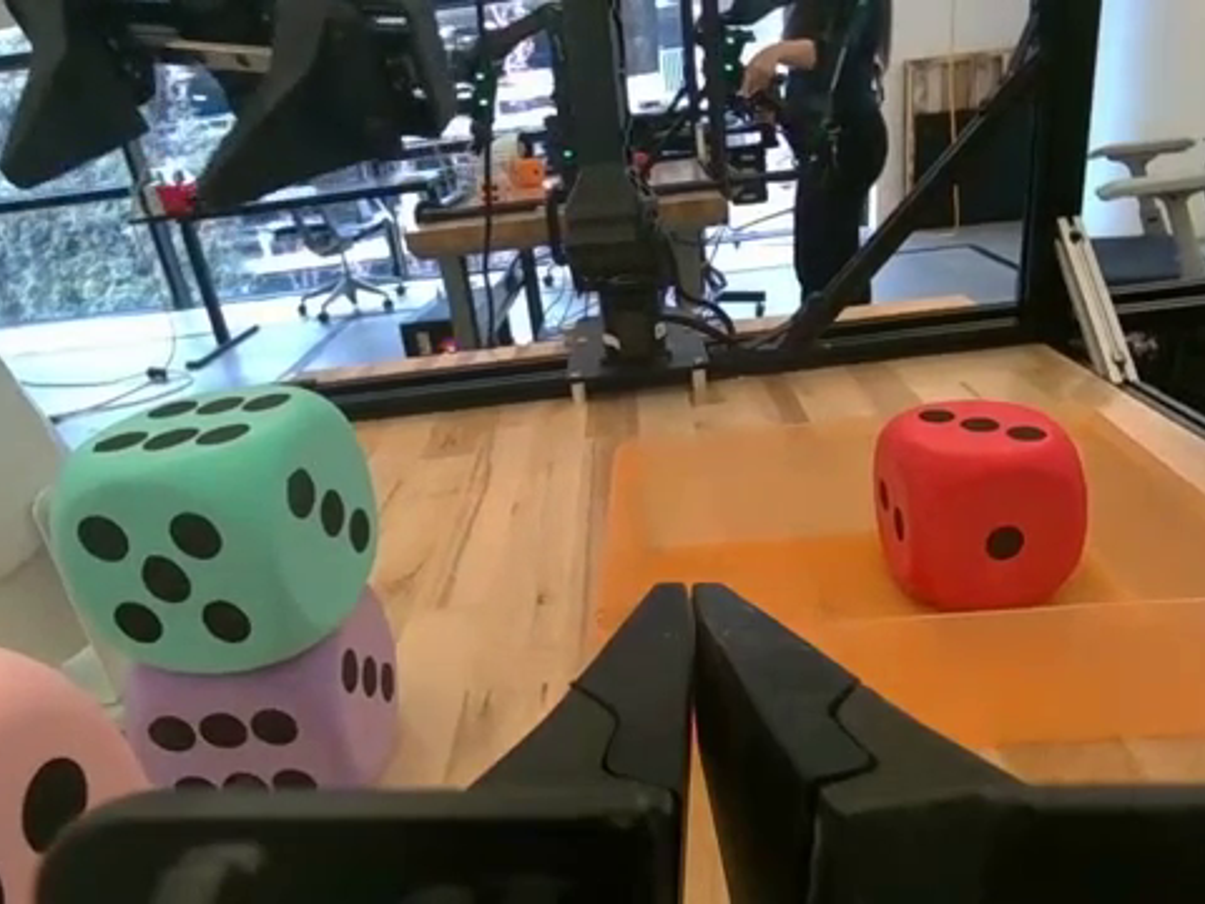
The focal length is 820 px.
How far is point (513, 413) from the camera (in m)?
0.72
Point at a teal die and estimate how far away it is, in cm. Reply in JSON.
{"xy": [212, 516], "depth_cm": 25.0}
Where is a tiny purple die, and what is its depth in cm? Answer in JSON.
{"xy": [279, 726], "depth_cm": 29.6}
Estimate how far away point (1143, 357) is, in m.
0.71
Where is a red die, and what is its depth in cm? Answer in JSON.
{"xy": [977, 460], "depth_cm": 35.9}
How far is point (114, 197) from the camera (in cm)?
430.1
